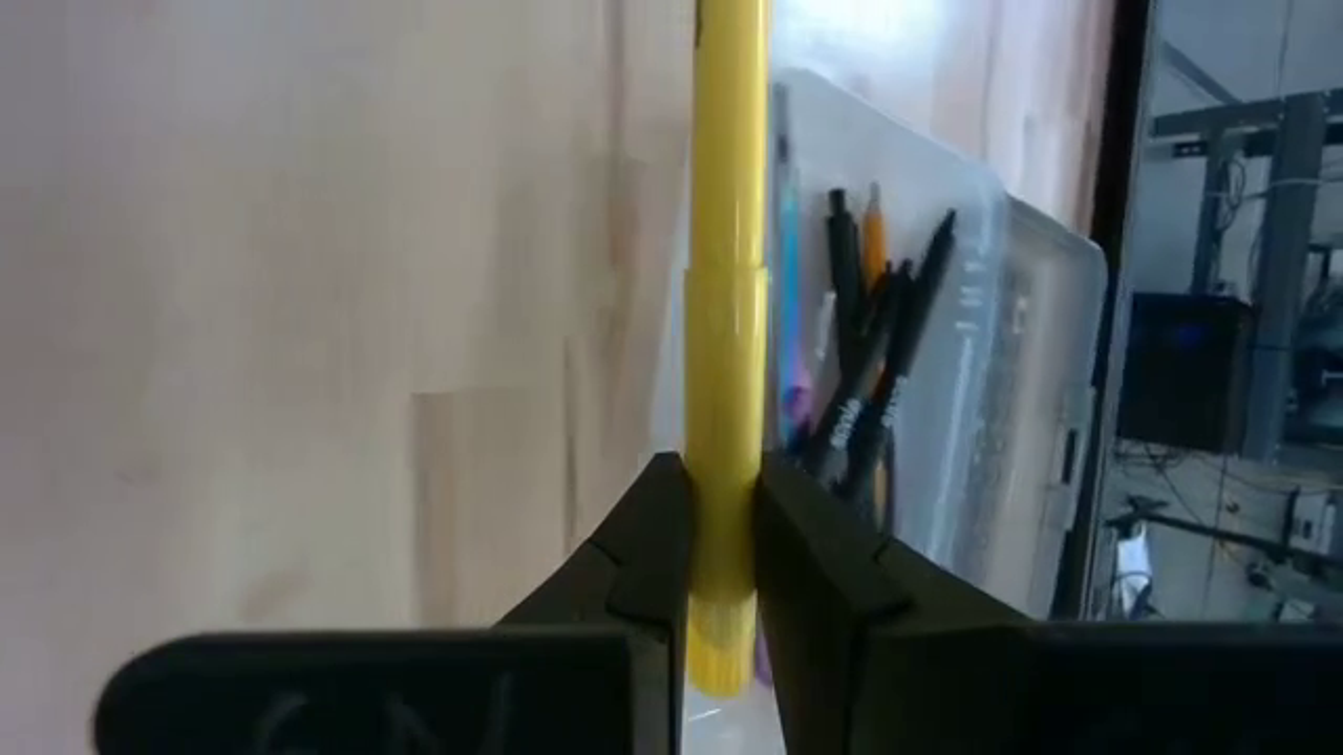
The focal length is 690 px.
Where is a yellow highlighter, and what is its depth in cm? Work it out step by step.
Position in the image: (725, 275)
Edges: (686, 347), (764, 348)
Apparent span = sqrt((764 - 686)^2 + (348 - 347)^2) = 78 px
Physical span ≈ 1.1 cm
Distance from the camera = focal length * physical span / apparent span = 690 * 1.1 / 78 = 9.7 cm
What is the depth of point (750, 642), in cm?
10.2
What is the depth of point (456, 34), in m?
0.17
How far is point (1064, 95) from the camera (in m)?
0.37
